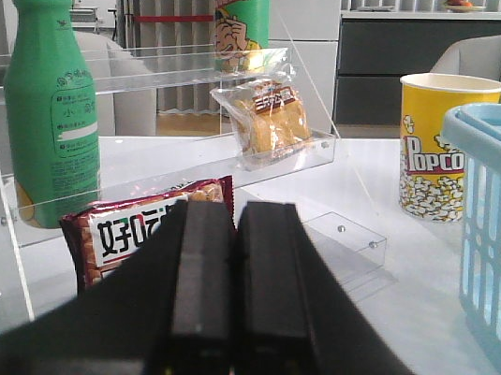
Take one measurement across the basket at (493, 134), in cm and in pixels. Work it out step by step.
Real size ≈ 20.7 cm
Edges: (488, 104), (488, 355)
Size in pixels = 355 - 104 = 251 px
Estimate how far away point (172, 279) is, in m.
0.08
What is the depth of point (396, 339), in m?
0.39
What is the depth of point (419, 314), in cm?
42.3
